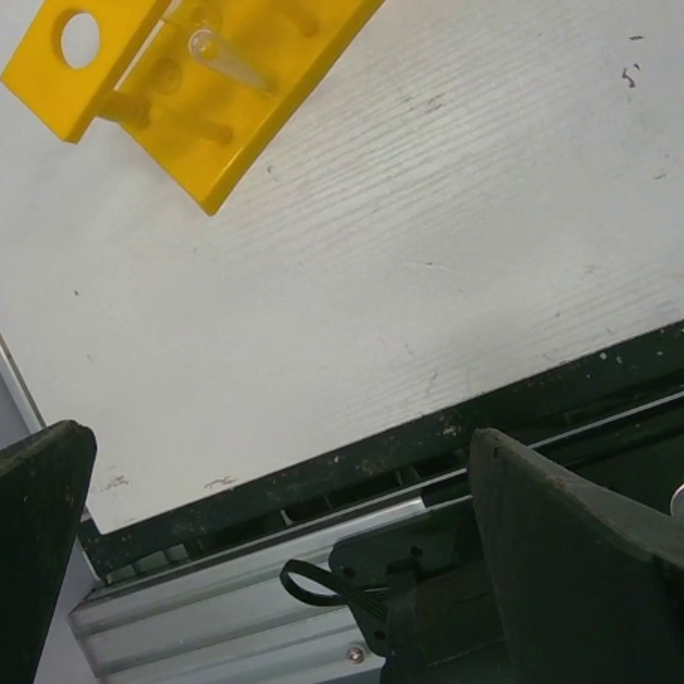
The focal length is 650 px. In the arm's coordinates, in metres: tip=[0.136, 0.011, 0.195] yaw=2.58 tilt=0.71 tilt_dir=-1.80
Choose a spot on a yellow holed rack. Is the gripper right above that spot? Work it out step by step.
Yellow holed rack: at (235, 58)
Going straight down, the gripper lands at: (394, 320)
Error right in the image ≈ -0.057 m
Error up in the image ≈ 0.112 m
Image right, in the arm's axes = (cos(yaw), sin(yaw)) = (cos(2.58), sin(2.58)) = (-0.846, 0.533)
Image up, in the arm's axes = (-sin(yaw), cos(yaw)) = (-0.533, -0.846)
Move = error right · image right + error up · image up = -0.057 · (-0.846, 0.533) + 0.112 · (-0.533, -0.846) = (-0.011, -0.125) m
Target = tip + move = (0.136, 0.011) + (-0.011, -0.125) = (0.125, -0.114) m
Length of the move = √((-0.011)² + (-0.125)²) = 0.125 m
Lined up (within 0.02 m)? 0.125 ≥ 0.02, so no
